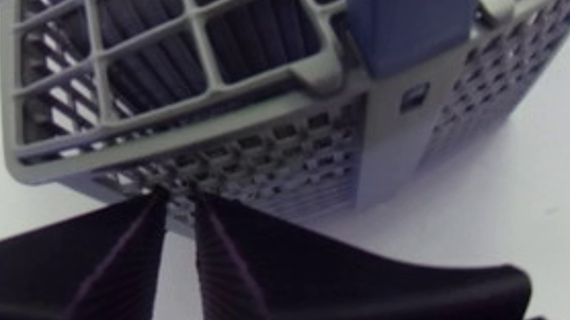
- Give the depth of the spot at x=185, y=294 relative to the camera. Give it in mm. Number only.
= 182
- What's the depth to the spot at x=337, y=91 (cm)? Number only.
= 8.0
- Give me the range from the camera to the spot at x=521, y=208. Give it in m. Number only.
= 0.174
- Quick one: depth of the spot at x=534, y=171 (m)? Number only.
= 0.177
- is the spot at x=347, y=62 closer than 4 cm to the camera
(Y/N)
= N
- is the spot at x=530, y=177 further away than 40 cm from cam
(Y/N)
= N
